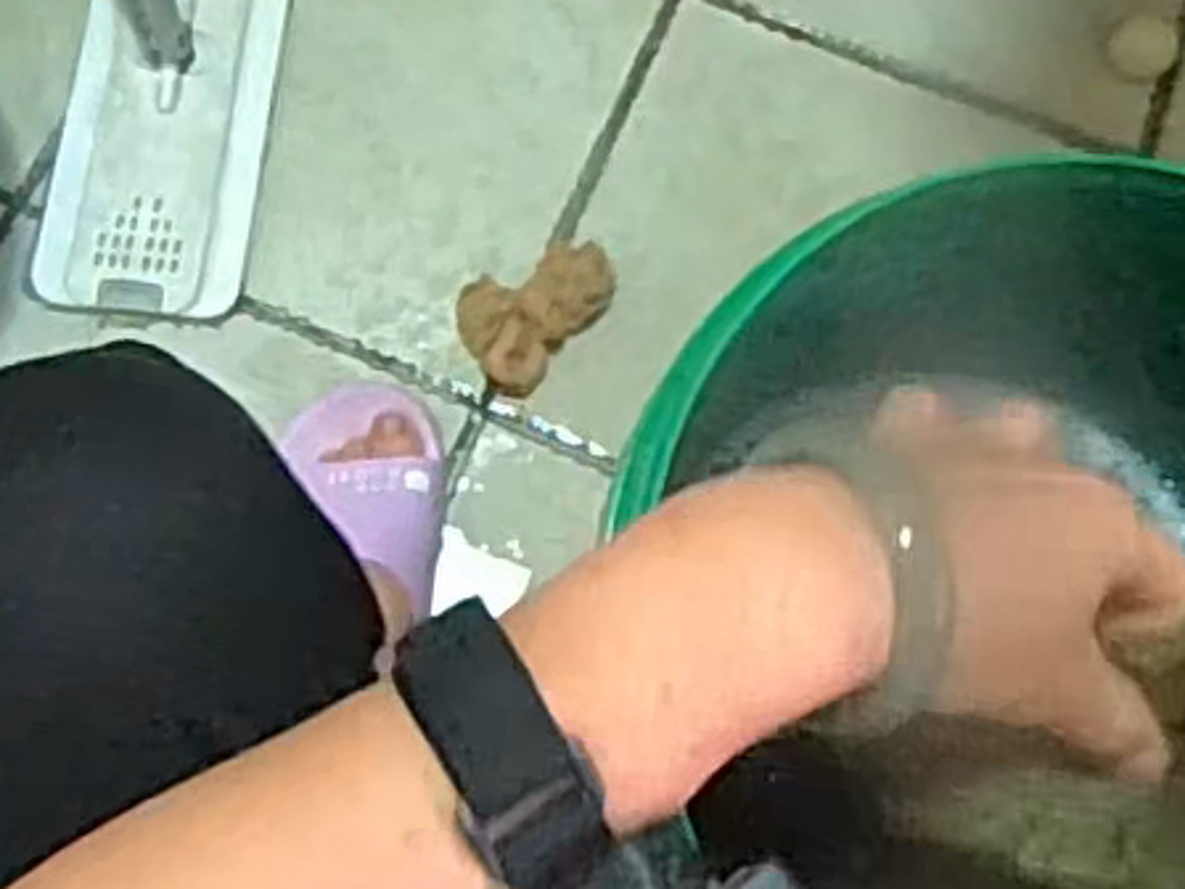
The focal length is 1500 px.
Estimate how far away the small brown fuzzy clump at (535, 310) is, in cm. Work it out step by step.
Edges: (464, 350), (617, 274)
Physical span: about 9.7 cm
Span in pixels = sqrt((617 - 464)^2 + (350 - 274)^2) = 171 px
Depth = focal length * physical span / span in pixels = 1500 * 9.7 / 171 = 85.1 cm
